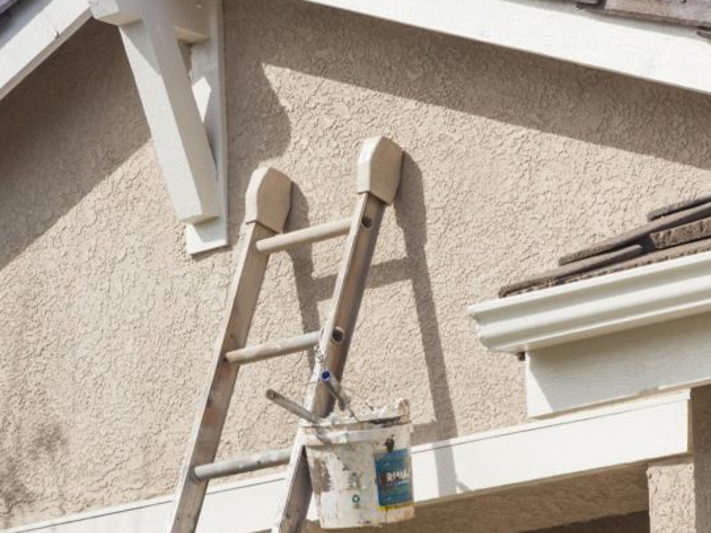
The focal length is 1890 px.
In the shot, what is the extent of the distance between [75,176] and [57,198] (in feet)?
0.36

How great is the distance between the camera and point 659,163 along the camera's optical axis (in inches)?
213

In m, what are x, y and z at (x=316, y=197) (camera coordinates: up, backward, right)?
(0.22, -6.16, -0.13)

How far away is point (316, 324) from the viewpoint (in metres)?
6.06

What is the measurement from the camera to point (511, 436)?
18.0 feet

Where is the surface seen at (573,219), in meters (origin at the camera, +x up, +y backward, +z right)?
(0.14, -5.54, 0.63)

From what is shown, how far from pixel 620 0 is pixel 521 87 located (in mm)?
588

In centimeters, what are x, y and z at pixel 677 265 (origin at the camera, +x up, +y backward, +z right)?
(0, -467, 78)

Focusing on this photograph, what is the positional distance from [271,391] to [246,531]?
38.5 inches

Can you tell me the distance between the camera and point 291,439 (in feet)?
19.6

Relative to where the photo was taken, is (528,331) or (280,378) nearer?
(528,331)

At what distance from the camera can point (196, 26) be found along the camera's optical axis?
650cm

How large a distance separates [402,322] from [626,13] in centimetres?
122

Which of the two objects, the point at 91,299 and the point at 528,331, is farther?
the point at 91,299

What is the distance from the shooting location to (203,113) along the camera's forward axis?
649cm

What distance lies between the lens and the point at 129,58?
644 cm

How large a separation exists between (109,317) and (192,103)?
81 cm

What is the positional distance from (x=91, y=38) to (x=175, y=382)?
1393mm

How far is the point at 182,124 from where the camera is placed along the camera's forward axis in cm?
634

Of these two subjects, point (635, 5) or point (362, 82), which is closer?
point (635, 5)

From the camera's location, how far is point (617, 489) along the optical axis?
5.50 meters
